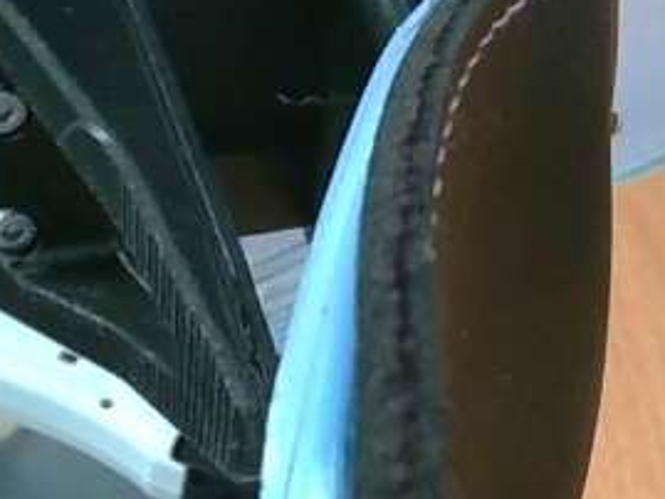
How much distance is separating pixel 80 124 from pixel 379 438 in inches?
2.56

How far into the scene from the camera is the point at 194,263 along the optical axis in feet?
0.354

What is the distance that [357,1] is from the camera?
0.143 m

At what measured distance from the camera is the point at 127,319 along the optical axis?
12.9cm

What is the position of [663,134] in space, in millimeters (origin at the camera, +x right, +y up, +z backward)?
(234, 81, -686)

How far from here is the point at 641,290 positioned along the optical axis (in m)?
0.549

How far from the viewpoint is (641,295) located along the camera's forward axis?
1.797 feet

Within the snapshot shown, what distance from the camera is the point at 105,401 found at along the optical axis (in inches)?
16.40

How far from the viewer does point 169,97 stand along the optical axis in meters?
0.117

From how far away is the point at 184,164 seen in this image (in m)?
0.113

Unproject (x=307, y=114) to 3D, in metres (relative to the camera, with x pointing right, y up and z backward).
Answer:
(-0.004, 0.021, -0.158)

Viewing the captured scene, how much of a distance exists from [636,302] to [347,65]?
17.16 inches

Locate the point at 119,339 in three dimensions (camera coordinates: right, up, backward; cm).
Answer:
(-2.8, -1.2, -12.8)

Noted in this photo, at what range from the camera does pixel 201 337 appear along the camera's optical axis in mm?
108

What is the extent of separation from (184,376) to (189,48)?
0.167 ft
